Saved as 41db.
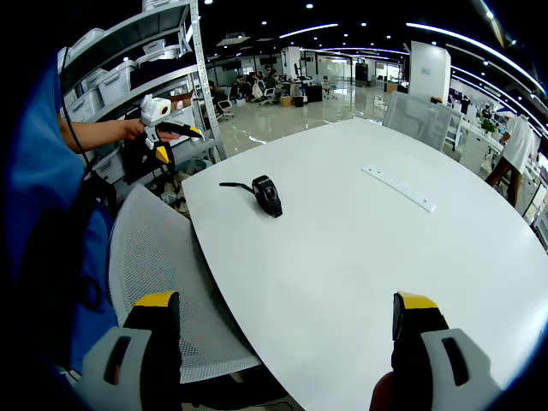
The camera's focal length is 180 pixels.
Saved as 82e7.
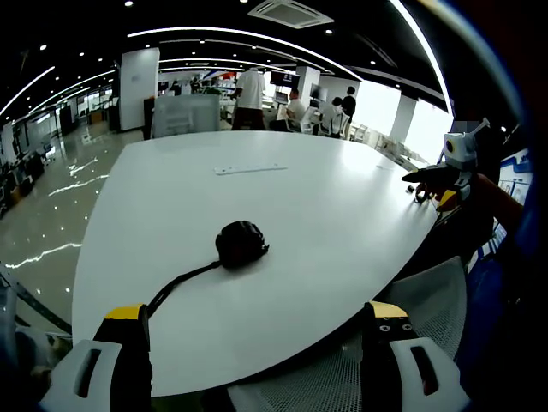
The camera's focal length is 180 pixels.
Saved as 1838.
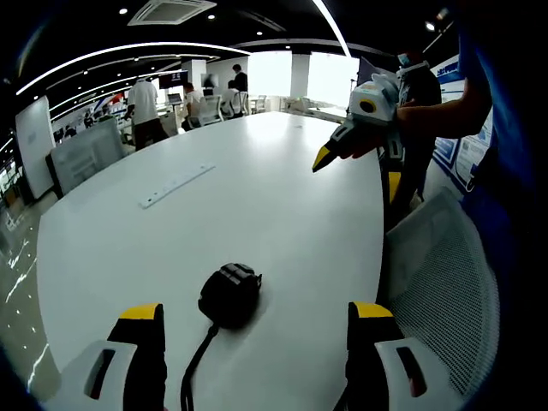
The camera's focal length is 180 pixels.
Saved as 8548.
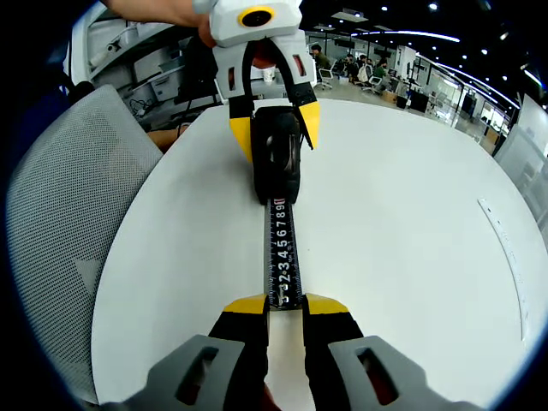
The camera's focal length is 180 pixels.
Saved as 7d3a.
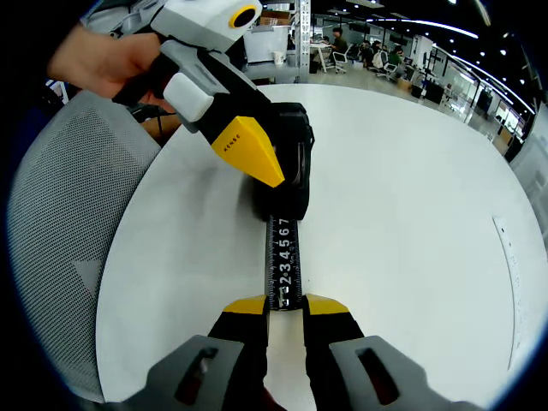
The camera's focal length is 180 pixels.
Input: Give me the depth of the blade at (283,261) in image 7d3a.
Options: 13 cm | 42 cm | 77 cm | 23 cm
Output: 13 cm
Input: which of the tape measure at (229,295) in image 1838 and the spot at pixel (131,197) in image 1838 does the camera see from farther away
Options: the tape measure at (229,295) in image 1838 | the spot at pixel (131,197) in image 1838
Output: the spot at pixel (131,197) in image 1838
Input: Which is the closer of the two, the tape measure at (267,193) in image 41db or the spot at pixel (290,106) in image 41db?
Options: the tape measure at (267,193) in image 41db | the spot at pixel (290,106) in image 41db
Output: the tape measure at (267,193) in image 41db
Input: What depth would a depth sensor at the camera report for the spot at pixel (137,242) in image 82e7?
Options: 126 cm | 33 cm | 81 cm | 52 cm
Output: 33 cm
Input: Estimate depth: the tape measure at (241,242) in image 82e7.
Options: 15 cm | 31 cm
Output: 31 cm
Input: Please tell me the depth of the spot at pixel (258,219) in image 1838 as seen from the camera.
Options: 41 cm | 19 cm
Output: 41 cm
